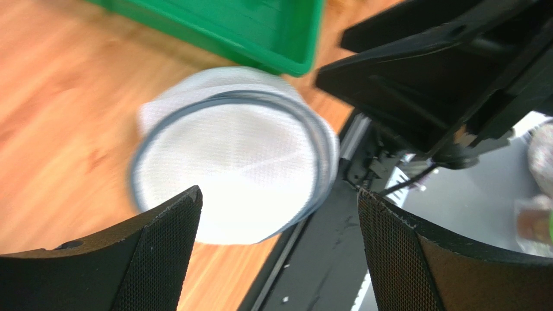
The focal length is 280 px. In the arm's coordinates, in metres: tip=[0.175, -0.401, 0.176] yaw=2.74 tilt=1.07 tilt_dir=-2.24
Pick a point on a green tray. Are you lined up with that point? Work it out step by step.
Green tray: pixel (260, 33)
Spot straight below the gripper: (223, 194)
Error right in the picture ≈ 0.050 m
Error up in the picture ≈ 0.195 m
Picture right, in the arm's axes = (cos(yaw), sin(yaw)) = (cos(2.74), sin(2.74)) = (-0.920, 0.391)
Picture up, in the arm's axes = (-sin(yaw), cos(yaw)) = (-0.391, -0.920)
Move = error right × picture right + error up × picture up = 0.050 × (-0.920, 0.391) + 0.195 × (-0.391, -0.920) = (-0.122, -0.160) m
Target = tip + move = (0.175, -0.401) + (-0.122, -0.160) = (0.053, -0.561) m
Length of the move = √((-0.122)² + (-0.160)²) = 0.201 m
Lined up (within 0.02 m)? 0.201 ≥ 0.02, so no
